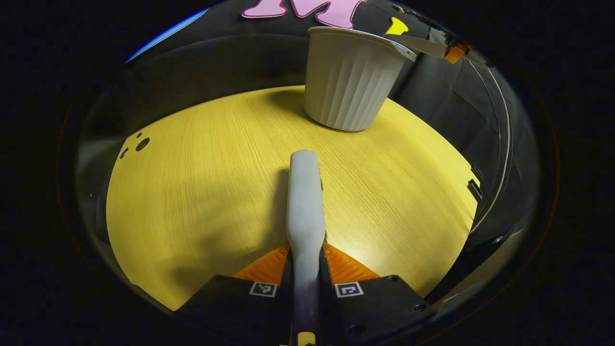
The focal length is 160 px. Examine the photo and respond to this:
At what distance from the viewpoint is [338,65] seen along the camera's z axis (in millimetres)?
161

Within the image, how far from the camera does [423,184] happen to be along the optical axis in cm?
21.6

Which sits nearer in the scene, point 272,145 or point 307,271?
point 307,271

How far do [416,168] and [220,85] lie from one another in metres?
0.490

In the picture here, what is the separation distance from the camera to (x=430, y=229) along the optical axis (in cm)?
16.5

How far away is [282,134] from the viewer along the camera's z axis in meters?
0.246

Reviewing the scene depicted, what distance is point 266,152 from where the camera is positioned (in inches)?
8.56

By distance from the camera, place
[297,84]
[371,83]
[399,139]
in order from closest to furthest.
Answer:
1. [371,83]
2. [399,139]
3. [297,84]

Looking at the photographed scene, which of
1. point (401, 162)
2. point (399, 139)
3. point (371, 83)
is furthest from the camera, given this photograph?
point (399, 139)

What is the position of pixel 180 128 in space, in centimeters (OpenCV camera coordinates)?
(-27.2, -11.7, 23.3)

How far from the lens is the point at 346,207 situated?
180mm

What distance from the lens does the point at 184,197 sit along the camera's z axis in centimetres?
15.7

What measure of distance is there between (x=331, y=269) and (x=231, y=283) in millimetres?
65

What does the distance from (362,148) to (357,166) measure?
0.050 meters

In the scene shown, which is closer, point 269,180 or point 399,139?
point 269,180

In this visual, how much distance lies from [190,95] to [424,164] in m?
0.571

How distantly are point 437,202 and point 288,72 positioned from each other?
491 millimetres

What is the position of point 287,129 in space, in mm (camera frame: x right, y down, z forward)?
(-34, -92, 255)

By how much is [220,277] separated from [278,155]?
186 millimetres

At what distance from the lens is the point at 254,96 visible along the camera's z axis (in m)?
0.322

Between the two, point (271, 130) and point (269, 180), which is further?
point (271, 130)

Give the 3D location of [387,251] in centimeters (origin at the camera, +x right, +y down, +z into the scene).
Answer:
(9.7, 10.3, 14.8)

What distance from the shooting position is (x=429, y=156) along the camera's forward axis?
0.268 metres
